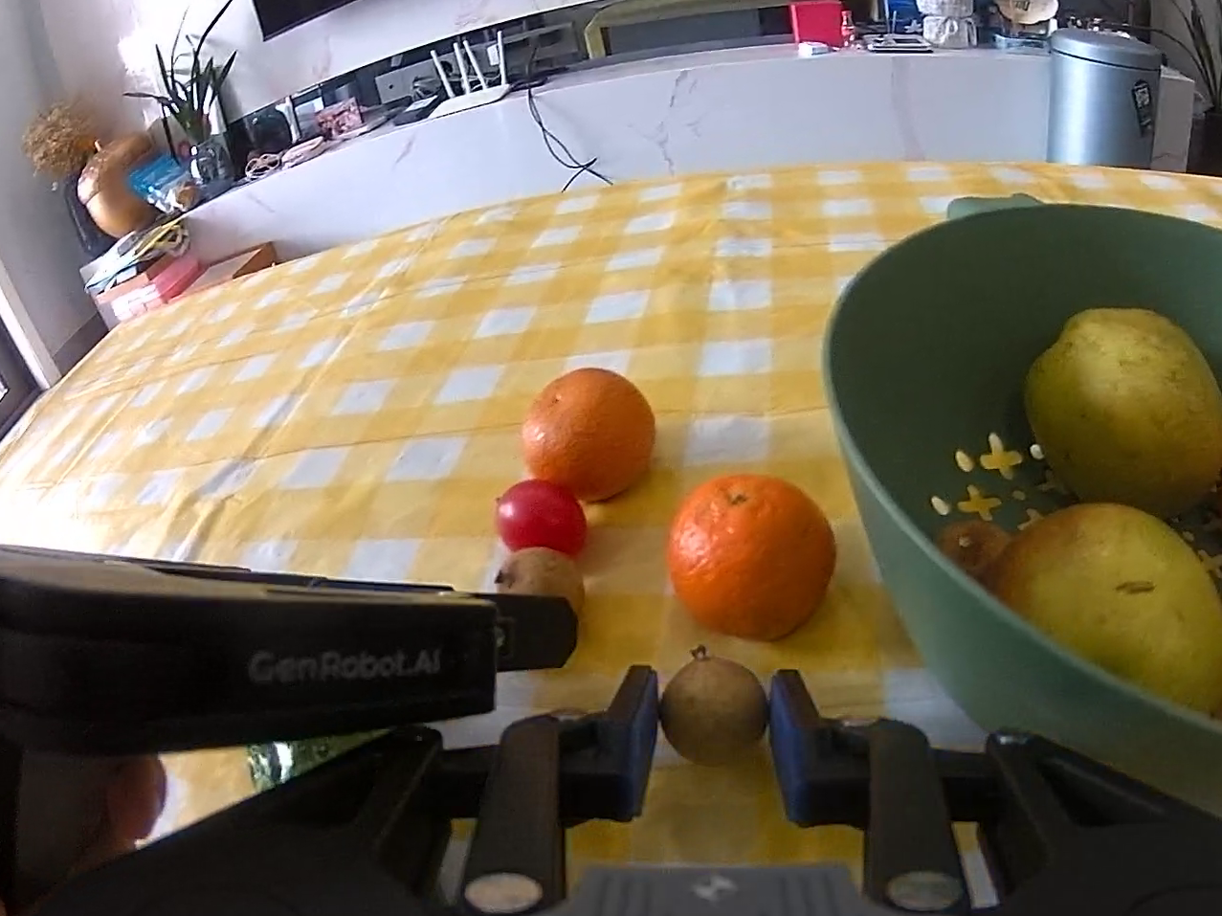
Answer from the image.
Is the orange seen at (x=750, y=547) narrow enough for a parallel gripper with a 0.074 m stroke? yes
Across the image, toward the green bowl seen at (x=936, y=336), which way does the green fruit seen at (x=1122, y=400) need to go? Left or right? left
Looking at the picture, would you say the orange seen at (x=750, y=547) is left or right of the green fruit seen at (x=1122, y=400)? left
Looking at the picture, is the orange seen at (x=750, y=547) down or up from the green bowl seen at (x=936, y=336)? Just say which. down
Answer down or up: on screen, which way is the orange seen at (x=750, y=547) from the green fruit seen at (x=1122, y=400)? down
